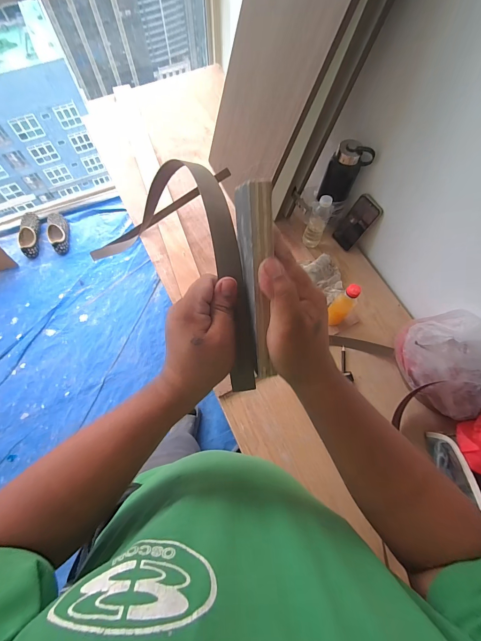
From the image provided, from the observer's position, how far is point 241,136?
33.29 inches

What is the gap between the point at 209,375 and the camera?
0.28 metres

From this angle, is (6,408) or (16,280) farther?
(16,280)

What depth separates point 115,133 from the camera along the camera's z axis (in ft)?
3.53

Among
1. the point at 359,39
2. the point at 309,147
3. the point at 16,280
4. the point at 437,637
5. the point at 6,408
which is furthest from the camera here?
the point at 16,280

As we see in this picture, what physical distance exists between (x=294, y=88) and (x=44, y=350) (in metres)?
1.51

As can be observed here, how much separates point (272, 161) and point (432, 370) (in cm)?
65.5

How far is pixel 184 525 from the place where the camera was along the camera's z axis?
0.24 m

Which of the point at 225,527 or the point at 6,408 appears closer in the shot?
the point at 225,527

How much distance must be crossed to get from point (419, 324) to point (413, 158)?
409mm

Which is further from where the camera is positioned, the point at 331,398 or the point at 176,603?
the point at 331,398

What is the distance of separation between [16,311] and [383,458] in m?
1.82

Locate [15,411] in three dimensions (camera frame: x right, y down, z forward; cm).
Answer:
(-104.2, 42.1, 134.5)

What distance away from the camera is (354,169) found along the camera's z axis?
0.80 m

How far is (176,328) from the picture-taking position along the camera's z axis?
0.26m

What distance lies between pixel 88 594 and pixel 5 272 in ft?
6.39

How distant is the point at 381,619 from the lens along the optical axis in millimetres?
195

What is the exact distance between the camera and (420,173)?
72.1 centimetres

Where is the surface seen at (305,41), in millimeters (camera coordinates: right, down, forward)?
(131, -569, 587)

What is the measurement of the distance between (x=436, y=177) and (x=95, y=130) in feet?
3.75

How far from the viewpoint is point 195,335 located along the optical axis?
258mm

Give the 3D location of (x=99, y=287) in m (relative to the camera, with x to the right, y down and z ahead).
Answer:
(-0.761, -0.177, 1.566)

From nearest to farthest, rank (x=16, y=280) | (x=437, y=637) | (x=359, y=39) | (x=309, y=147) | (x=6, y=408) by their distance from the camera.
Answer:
(x=437, y=637) → (x=359, y=39) → (x=309, y=147) → (x=6, y=408) → (x=16, y=280)
